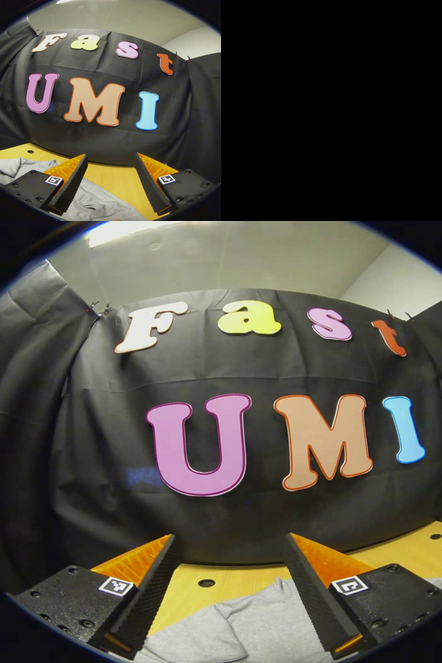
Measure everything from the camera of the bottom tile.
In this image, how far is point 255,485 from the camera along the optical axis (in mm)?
574

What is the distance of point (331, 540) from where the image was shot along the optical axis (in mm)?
518

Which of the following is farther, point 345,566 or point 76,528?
point 76,528

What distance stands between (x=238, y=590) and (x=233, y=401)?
2.039ft

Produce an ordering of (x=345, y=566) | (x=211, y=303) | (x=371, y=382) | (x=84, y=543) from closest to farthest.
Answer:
1. (x=345, y=566)
2. (x=84, y=543)
3. (x=371, y=382)
4. (x=211, y=303)

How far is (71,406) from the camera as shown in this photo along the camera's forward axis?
57.5 centimetres

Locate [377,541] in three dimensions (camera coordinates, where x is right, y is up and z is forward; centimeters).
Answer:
(54.7, -39.6, 47.3)

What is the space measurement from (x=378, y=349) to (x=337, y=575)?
989 millimetres

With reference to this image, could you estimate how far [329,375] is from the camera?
1.988ft

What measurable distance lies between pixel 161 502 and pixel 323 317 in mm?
1045

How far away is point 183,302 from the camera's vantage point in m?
0.715

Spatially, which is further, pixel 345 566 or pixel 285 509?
pixel 285 509

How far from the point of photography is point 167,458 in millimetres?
593

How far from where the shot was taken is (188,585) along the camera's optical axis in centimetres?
46.2

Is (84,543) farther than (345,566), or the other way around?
(84,543)

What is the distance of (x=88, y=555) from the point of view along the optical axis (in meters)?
0.496

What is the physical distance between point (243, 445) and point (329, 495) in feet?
1.070

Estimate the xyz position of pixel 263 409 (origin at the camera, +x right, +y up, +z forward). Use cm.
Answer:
(12.7, 11.1, 59.8)

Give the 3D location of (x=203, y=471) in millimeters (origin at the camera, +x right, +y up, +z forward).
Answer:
(-52, -100, 588)

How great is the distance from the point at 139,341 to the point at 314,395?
2.231 ft

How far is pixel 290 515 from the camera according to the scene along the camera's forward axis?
22.30 inches

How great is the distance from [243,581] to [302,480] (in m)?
0.395

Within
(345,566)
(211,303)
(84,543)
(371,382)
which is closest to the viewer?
(345,566)
